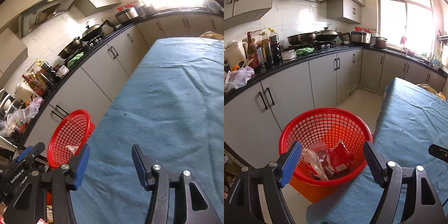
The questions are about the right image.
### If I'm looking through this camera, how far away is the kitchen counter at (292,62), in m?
0.587 m.

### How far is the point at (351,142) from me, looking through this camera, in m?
The camera is 0.283 m from the point at (351,142).

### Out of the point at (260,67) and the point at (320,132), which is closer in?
That would be the point at (320,132).

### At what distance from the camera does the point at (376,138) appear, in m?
Its depth is about 0.222 m.

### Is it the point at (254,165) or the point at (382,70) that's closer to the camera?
Going with the point at (254,165).

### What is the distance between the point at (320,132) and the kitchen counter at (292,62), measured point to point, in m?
I'd say 0.523 m.

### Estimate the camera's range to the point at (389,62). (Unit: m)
Somewhere near 1.324 m.

